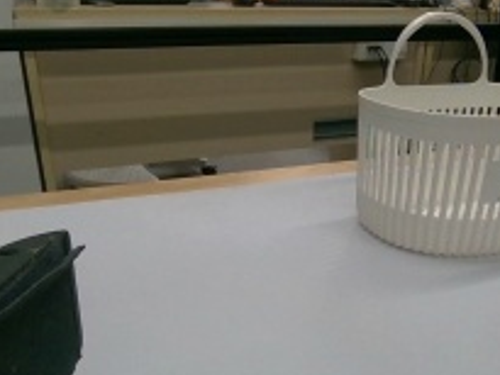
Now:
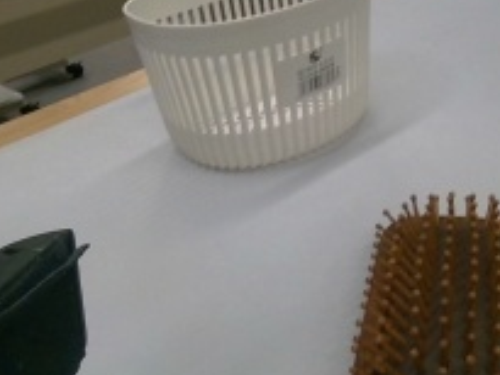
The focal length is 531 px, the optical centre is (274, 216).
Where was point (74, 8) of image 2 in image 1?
[235, 118]
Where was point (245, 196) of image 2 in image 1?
[426, 274]
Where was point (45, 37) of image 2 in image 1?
[203, 135]
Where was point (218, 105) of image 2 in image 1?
[423, 187]
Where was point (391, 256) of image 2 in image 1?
out of view
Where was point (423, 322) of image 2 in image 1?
out of view
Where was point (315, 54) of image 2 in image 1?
out of view
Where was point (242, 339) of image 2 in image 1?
out of view
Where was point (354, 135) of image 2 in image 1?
out of view
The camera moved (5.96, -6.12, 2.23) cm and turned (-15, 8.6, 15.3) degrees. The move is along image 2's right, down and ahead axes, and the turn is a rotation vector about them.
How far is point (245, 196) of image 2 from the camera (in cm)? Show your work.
Same point in image 1: (426, 274)
Lens distortion: small
With the camera's turn undone = (426, 274) rotated by (15, -8.6, -15.3) degrees = (336, 105)
Parallax in x = 336 - 245 = 91 px
Pixels from centre = 336 - 274 = 62 px
Depth = (focal length * move right - pixels from centre * move ahead) / parallax = (531 * 5.96 - 62 * 2.23) / 91 = (3164.76 - 138.26) / 91 = 3026.5 / 91 = 33.3 cm
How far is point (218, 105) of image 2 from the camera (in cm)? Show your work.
Same point in image 1: (423, 187)
Lens distortion: small
With the camera's turn undone = (423, 187) rotated by (15, -8.6, -15.3) degrees = (314, 17)
Parallax in x = 314 - 218 = 96 px
Pixels from centre = 314 - 274 = 40 px
Depth = (focal length * move right - pixels from centre * move ahead) / parallax = (531 * 5.96 - 40 * 2.23) / 96 = (3164.76 - 89.2) / 96 = 3075.56 / 96 = 32.0 cm
